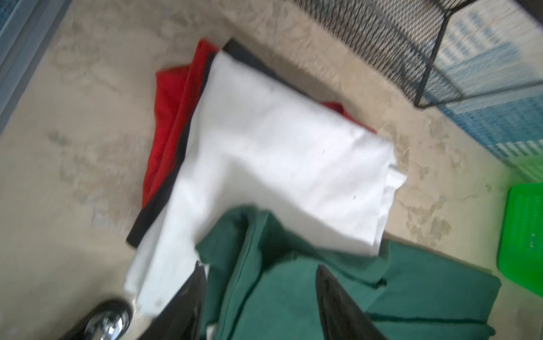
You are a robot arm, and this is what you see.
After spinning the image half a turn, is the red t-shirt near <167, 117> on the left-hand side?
no
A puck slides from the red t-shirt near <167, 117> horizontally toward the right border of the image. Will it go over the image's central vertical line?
yes
